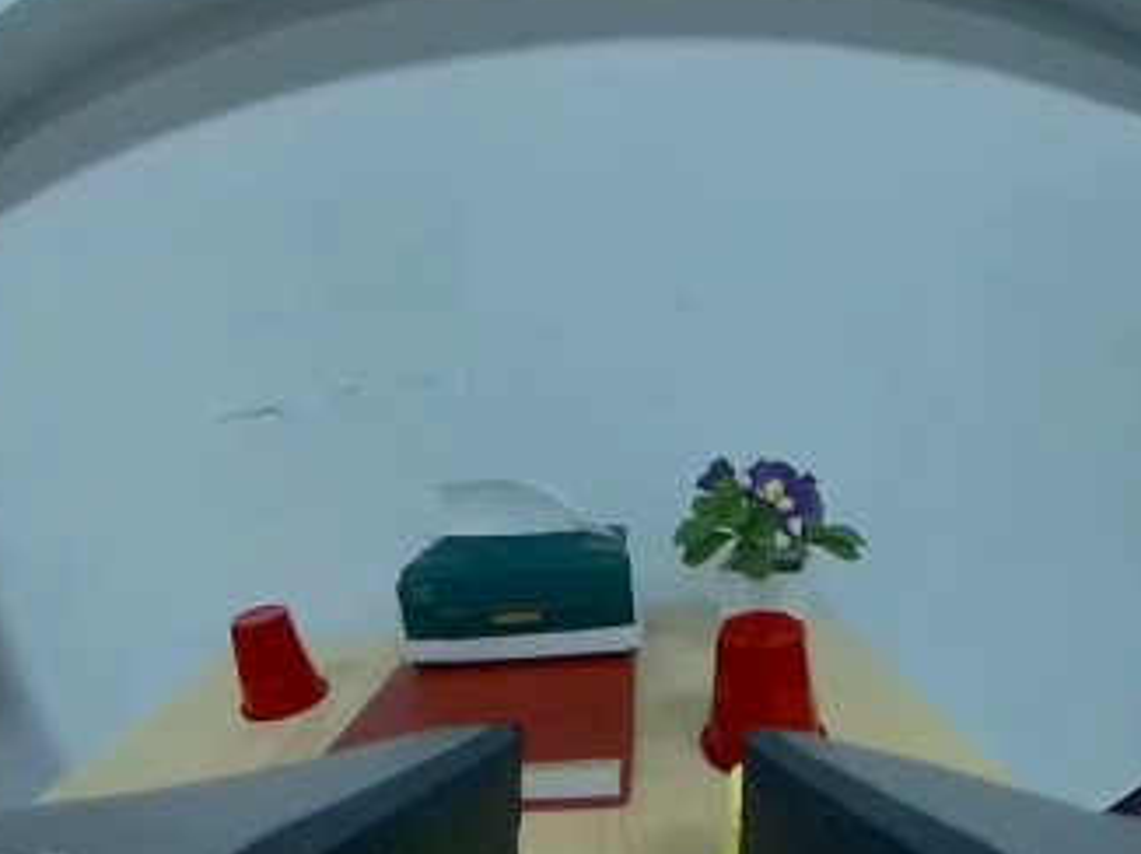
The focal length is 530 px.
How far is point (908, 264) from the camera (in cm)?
52.7
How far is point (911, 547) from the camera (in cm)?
56.0
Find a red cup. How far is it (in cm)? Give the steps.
Pixel: (764, 687)
Edge pixels: (717, 695), (810, 679)
Apparent span = sqrt((810 - 717)^2 + (695 - 679)^2) = 94 px
Physical span: about 5.0 cm
Depth = focal length * physical span / apparent span = 530 * 5.0 / 94 = 28.2 cm
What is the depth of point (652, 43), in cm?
47.0
